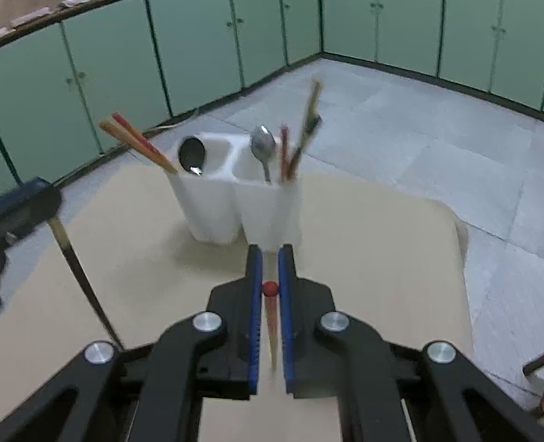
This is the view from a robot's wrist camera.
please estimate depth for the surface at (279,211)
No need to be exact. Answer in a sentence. The camera is separated from the surface at (279,211) by 37 cm.
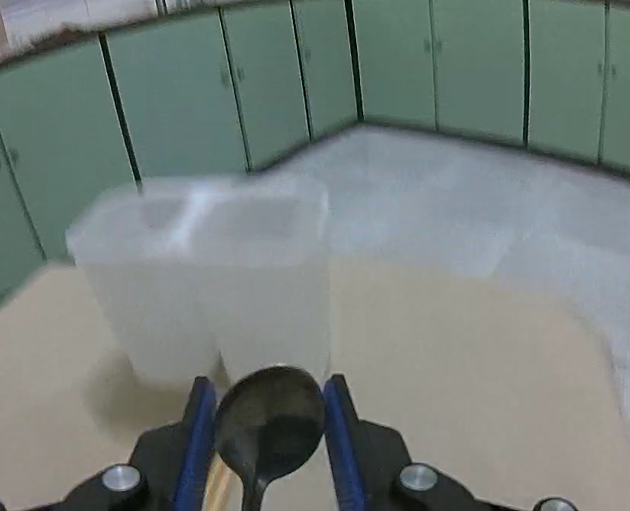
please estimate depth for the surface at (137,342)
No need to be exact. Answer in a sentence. The camera is separated from the surface at (137,342) by 29 cm.
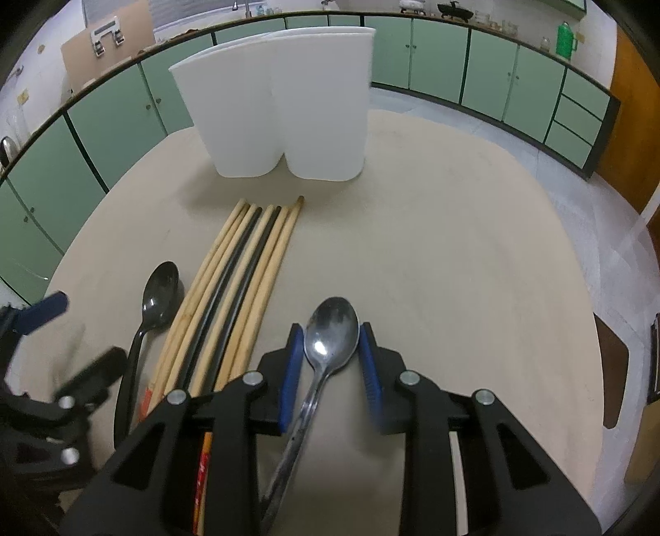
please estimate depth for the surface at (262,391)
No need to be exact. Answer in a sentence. The camera is separated from the surface at (262,391) by 7 cm.
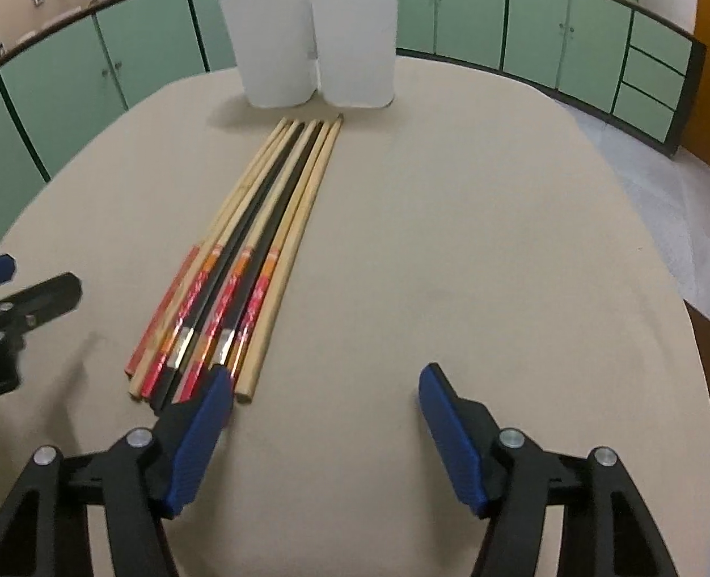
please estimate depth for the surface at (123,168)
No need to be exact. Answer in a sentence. The camera is separated from the surface at (123,168) by 25 cm.
